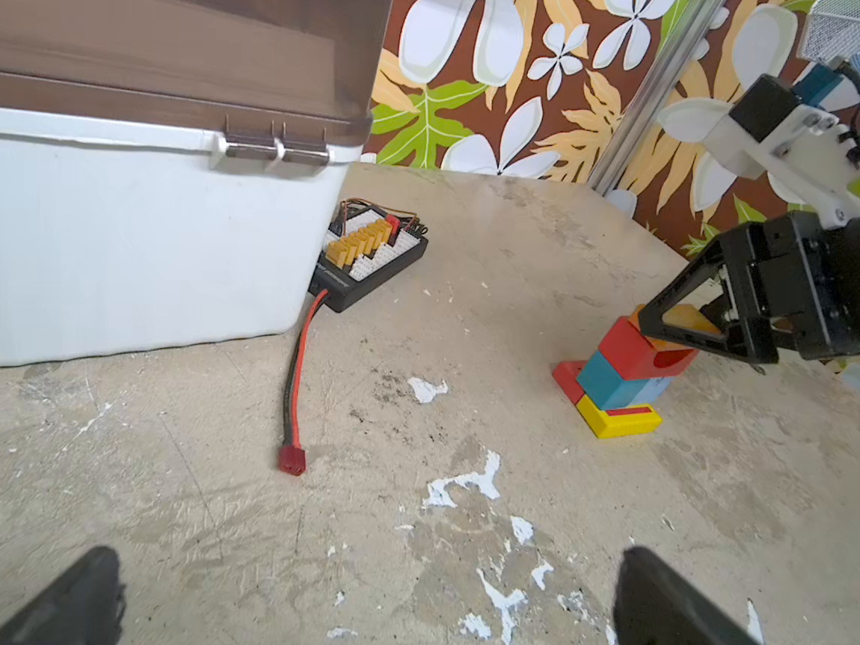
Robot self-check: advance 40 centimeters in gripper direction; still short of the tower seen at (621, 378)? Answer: no
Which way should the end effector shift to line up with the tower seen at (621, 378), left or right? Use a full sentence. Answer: For alignment with the tower seen at (621, 378), the direction of travel is right.
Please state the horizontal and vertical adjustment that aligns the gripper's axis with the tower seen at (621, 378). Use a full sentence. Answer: It's 17.7 centimeters to the right and 11.5 centimeters down in the gripper's frame.
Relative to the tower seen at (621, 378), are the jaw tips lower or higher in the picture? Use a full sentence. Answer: In the picture, the jaw tips appear lower than the tower seen at (621, 378).
